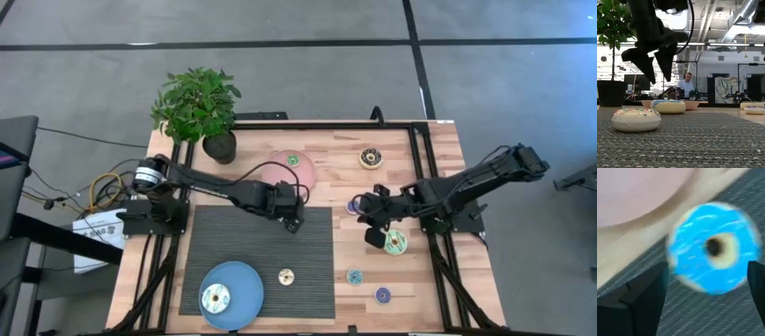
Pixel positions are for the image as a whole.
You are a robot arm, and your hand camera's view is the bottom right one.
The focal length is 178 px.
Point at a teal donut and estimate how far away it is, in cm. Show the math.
Position in the image: (713, 249)
Edge pixels: (690, 285), (737, 209)
Size in the image = √((737 − 690)² + (285 − 209)²) = 89 px
Physical size ≈ 7.8 cm
Depth = focal length × physical size / size in the image = 178 × 7.8 / 89 = 15.6 cm
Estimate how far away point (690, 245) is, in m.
0.152
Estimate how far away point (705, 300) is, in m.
0.183
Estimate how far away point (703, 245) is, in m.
0.153
